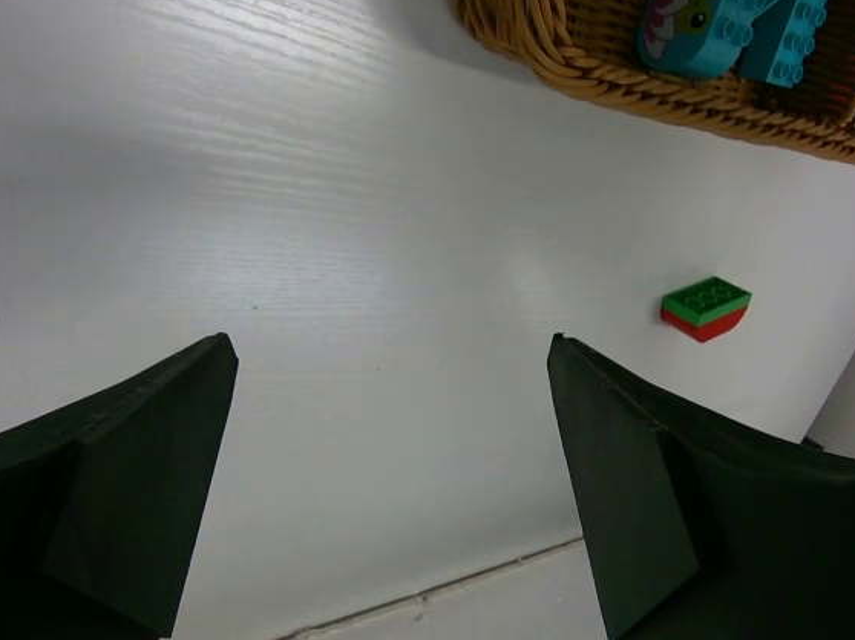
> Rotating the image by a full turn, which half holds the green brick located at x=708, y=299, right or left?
right
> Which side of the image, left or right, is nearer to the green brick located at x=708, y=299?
right
